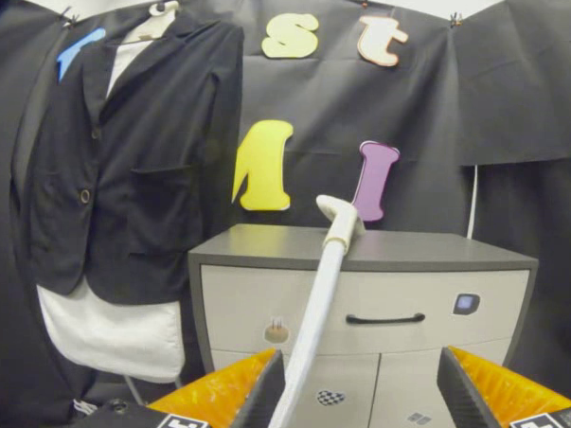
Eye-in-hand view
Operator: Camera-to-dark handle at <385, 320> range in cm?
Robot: 37.7 centimetres
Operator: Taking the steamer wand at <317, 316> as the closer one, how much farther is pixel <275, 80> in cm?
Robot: 62.4 centimetres
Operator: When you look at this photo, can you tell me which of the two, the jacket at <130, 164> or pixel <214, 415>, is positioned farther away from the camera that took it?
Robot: the jacket at <130, 164>
